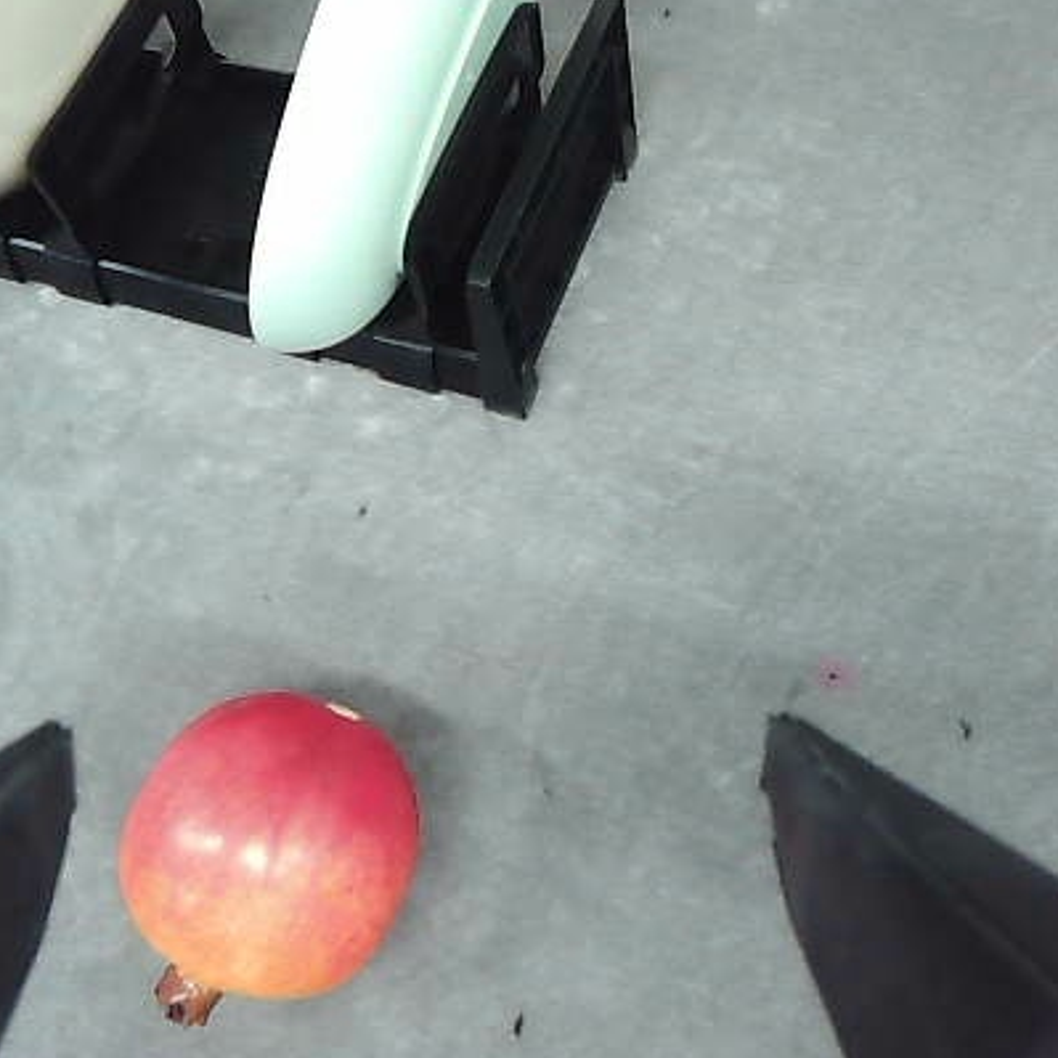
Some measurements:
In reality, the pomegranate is 0.081 m wide.
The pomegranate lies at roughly 0.297 m from the camera.
